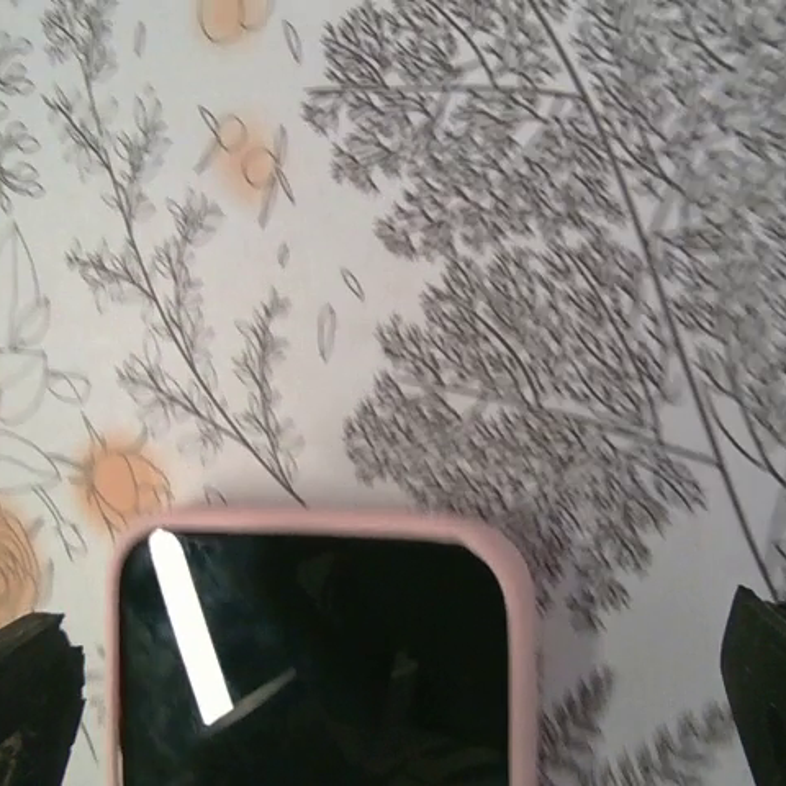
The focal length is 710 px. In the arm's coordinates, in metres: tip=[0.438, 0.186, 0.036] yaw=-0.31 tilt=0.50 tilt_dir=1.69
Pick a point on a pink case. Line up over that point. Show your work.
Pink case: at (385, 524)
Spot straight below the gripper: (438, 617)
Gap right in the picture ≈ -0.009 m
Gap up in the picture ≈ 0.014 m
Picture right, in the arm's axes = (cos(yaw), sin(yaw)) = (cos(-0.31), sin(-0.31)) = (0.952, -0.305)
Picture up, in the arm's axes = (-sin(yaw), cos(yaw)) = (0.305, 0.952)
Move = gap right * picture right + gap up * picture up = -0.009 * (0.952, -0.305) + 0.014 * (0.305, 0.952) = (-0.004, 0.016) m
Goal = tip + move = (0.438, 0.186) + (-0.004, 0.016) = (0.434, 0.202) m
Length of the move = sqrt((-0.004)^2 + 0.016^2) = 0.016 m
Already lined up (within 0.02 m)? 0.016 < 0.02, so yes
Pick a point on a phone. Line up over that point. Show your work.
Phone: at (323, 637)
Spot straight below the gripper: (438, 617)
Gap right in the picture ≈ -0.019 m
Gap up in the picture ≈ -0.005 m
Picture right, in the arm's axes = (cos(yaw), sin(yaw)) = (cos(-0.31), sin(-0.31)) = (0.952, -0.305)
Picture up, in the arm's axes = (-sin(yaw), cos(yaw)) = (0.305, 0.952)
Move = gap right * picture right + gap up * picture up = -0.019 * (0.952, -0.305) + (-0.005) * (0.305, 0.952) = (-0.020, 0.001) m
Goal = tip + move = (0.438, 0.186) + (-0.020, 0.001) = (0.418, 0.187) m
Length of the move = sqrt((-0.020)^2 + 0.001^2) = 0.02002 m
Already lined up (within 0.02 m)? 0.02002 >= 0.02, so no
